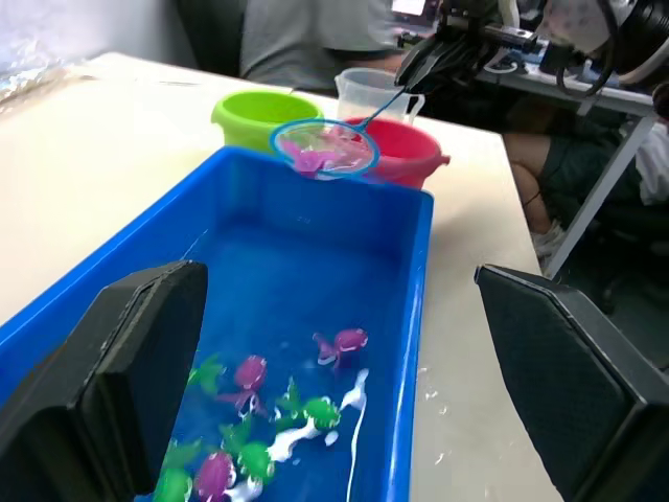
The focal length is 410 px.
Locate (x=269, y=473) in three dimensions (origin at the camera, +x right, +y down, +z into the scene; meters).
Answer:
(-0.032, 0.113, 0.210)

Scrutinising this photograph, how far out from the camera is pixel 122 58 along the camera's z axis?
81.8 centimetres

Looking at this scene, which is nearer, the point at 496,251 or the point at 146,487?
the point at 146,487

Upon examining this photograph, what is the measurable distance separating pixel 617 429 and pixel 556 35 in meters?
0.39

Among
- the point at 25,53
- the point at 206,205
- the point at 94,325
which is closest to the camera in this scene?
the point at 94,325

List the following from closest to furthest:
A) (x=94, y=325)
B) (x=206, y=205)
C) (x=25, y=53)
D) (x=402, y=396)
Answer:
(x=94, y=325) → (x=402, y=396) → (x=206, y=205) → (x=25, y=53)

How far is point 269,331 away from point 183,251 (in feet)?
0.32

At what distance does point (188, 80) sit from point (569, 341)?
85.2cm

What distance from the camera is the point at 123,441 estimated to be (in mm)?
59

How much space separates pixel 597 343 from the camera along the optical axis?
0.06 metres

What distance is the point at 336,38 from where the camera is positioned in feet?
3.03

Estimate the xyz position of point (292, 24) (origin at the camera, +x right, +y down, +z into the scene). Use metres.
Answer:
(-0.091, -0.509, 0.920)

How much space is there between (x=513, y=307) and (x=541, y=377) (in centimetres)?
1.5

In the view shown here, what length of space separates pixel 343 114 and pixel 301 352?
1.065 ft

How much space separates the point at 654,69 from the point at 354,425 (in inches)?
14.59

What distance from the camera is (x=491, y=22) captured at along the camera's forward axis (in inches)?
12.72

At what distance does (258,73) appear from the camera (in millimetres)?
968

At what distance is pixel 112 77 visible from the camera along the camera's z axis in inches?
29.15

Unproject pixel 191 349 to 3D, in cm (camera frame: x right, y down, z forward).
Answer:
(-2.9, 2.0, 8.4)

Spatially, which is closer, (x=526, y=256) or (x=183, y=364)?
(x=183, y=364)

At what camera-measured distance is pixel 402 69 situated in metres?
0.35

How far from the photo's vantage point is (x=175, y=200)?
0.29m

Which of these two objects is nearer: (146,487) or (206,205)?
(146,487)
